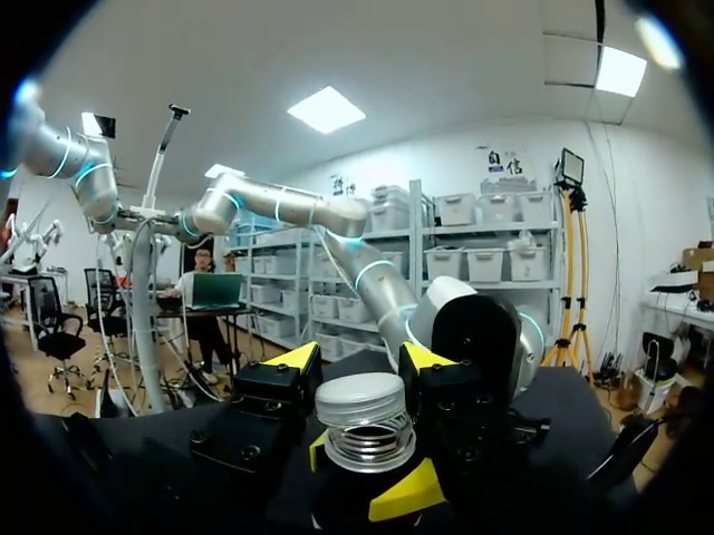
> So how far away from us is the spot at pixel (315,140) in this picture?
2.662 m
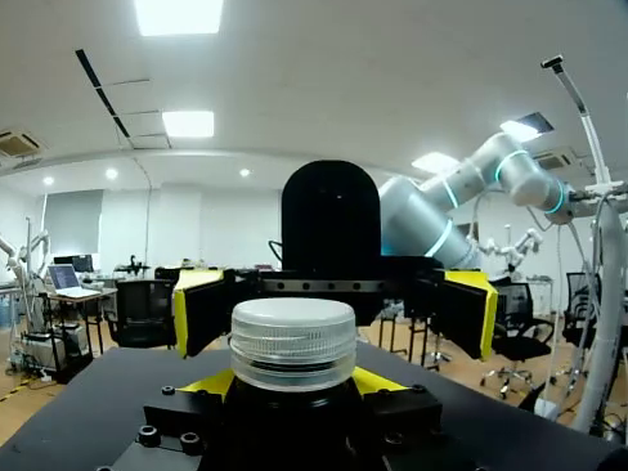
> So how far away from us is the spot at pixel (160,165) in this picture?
2.896 m
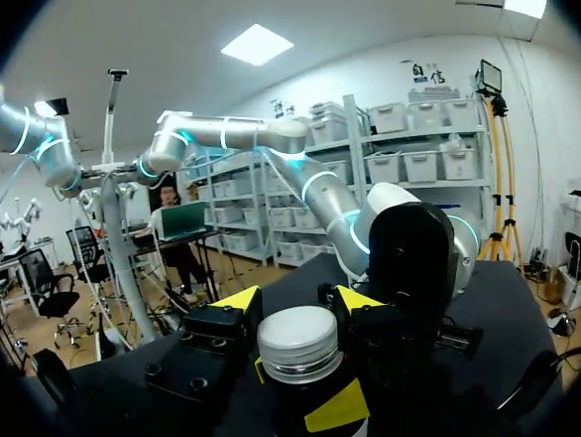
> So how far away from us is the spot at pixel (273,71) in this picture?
2.325 m
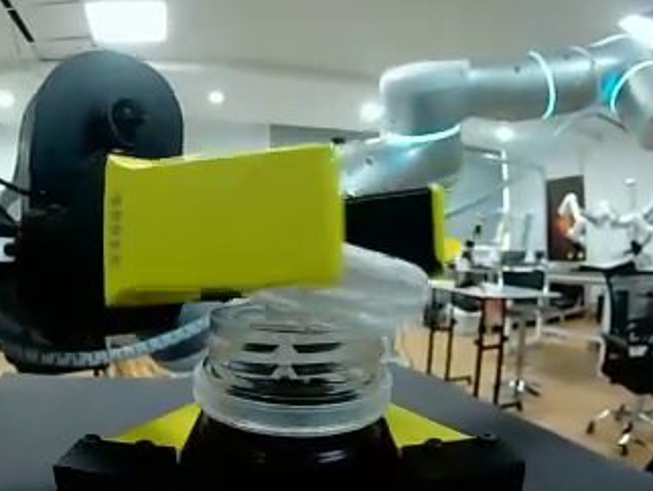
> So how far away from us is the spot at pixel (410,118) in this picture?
0.542 m
